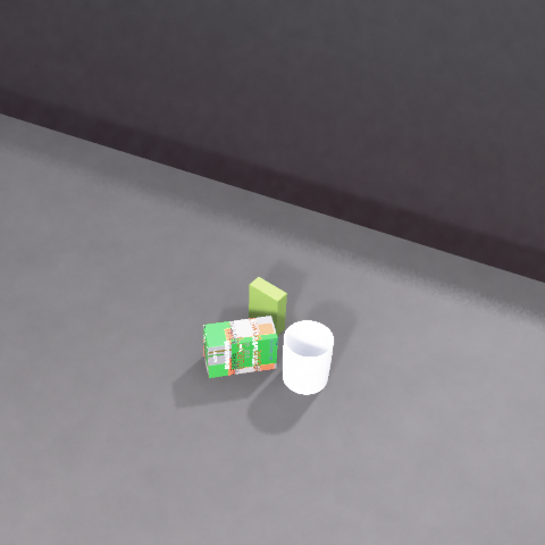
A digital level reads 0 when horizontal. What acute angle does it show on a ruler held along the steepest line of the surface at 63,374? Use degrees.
0 degrees

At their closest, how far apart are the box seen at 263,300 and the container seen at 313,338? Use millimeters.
43mm

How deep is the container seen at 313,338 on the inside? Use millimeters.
68mm

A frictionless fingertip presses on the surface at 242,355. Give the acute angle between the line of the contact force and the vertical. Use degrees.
90 degrees

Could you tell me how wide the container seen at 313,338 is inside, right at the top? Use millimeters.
57mm

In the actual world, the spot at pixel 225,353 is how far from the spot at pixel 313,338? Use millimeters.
112mm

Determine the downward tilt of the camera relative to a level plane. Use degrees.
44 degrees

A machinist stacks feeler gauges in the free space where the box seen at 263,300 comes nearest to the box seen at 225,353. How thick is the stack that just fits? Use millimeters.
17mm

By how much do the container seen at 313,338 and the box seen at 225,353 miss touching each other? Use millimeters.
8mm

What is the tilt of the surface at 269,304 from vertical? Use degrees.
1 degree

